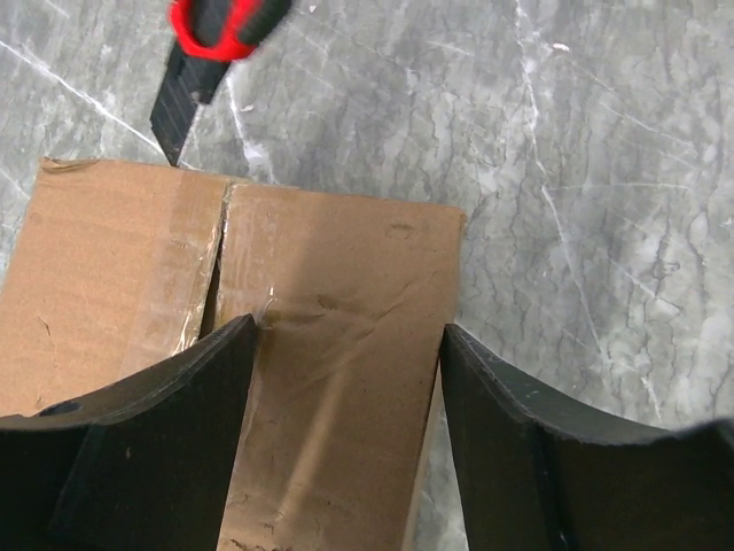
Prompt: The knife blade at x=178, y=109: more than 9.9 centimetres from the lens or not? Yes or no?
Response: Yes.

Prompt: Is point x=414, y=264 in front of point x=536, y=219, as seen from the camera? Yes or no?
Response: Yes.

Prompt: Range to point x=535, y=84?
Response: About 24.8 centimetres.

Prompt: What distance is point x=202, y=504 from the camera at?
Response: About 10.2 centimetres.

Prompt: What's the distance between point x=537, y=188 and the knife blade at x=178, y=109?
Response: About 17.8 centimetres.

